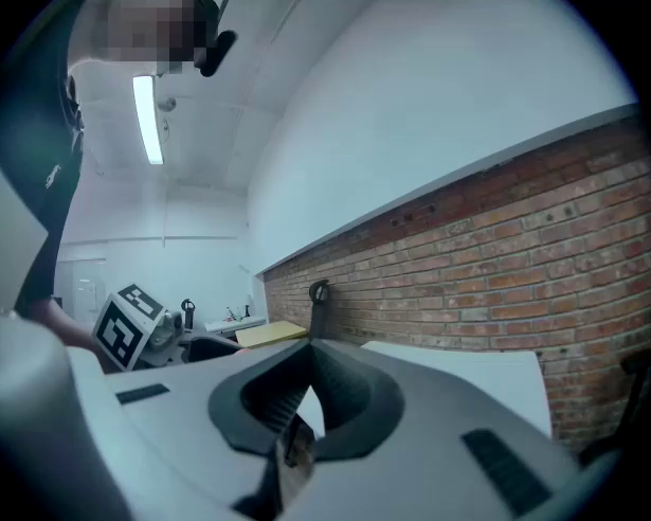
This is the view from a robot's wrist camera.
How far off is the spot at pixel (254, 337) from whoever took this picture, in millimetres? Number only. 1245
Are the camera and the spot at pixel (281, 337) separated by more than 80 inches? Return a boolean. false
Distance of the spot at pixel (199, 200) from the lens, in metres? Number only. 2.005
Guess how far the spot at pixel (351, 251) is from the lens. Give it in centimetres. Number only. 98.3
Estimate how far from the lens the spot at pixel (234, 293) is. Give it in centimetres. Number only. 209.4
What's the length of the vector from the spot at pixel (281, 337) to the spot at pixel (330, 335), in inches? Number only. 16.4
